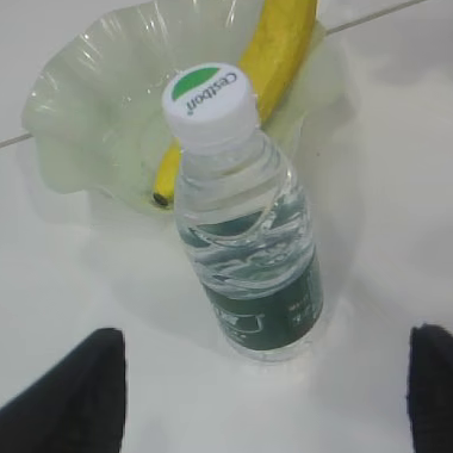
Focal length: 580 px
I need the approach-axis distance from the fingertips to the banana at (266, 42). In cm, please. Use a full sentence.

The axial distance from the jaws to the banana at (266, 42) is 32.0 cm.

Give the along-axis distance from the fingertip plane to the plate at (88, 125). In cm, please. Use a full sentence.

The along-axis distance from the fingertips to the plate at (88, 125) works out to 33.2 cm.

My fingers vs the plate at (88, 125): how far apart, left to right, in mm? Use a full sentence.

The TCP must translate sideways to align with the plate at (88, 125), by 130 mm to the left.

